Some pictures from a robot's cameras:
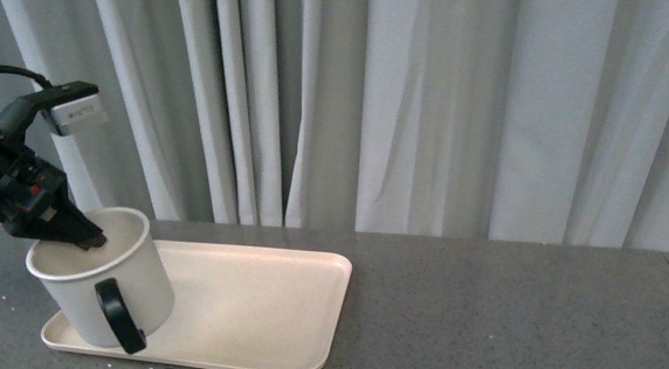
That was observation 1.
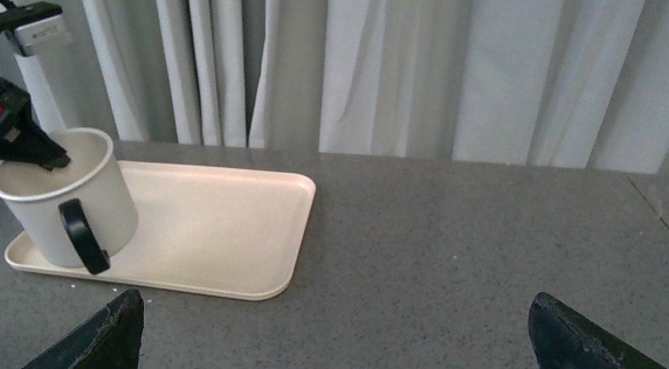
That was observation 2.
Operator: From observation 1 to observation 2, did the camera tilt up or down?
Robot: down
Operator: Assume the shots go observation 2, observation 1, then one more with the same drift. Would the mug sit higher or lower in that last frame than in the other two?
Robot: lower
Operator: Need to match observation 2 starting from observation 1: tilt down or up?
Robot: down
